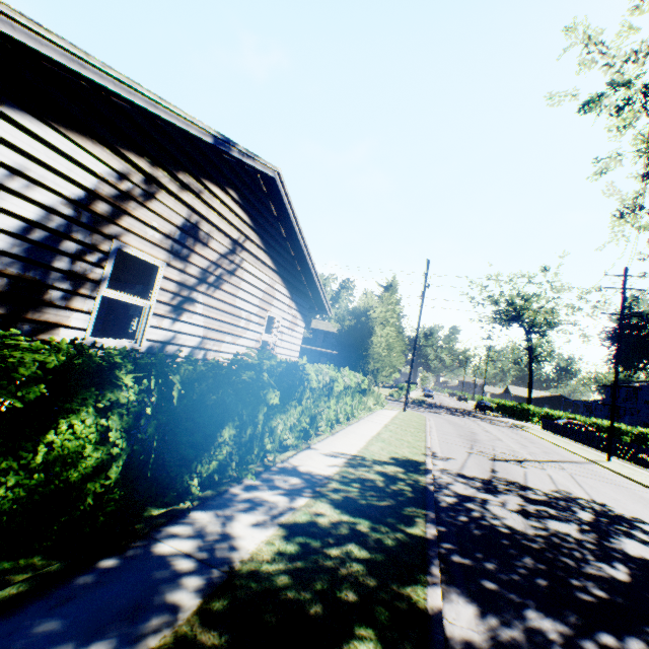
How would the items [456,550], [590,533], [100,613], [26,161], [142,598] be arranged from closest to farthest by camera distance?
[100,613], [142,598], [26,161], [456,550], [590,533]

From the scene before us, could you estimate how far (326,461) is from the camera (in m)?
7.83

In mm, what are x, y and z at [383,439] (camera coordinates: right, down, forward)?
(2191, 4251, 11984)

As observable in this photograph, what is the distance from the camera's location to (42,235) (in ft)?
13.1

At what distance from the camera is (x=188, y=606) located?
2818mm

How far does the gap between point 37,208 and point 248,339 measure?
5.44m

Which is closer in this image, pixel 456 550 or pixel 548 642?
pixel 548 642

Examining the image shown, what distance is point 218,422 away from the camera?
16.4ft

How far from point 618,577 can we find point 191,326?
8.53m

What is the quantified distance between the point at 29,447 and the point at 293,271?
28.4 feet

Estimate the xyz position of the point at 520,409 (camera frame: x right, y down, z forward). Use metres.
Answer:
(27.80, 11.99, 45.97)

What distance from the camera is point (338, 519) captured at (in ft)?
16.3

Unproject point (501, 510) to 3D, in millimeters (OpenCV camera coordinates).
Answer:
(3924, 4126, 7195)

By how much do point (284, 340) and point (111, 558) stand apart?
26.2ft

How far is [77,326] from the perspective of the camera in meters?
4.55

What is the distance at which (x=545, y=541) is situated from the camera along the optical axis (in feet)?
19.7

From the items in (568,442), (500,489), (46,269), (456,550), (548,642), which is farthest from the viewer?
(568,442)

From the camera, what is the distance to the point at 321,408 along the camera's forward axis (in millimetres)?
10164

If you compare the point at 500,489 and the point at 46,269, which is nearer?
the point at 46,269

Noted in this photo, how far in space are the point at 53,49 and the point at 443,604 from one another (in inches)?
291

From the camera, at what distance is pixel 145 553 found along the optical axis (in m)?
3.39

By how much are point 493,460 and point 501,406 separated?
50.3 meters

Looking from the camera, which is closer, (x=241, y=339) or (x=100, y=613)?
(x=100, y=613)
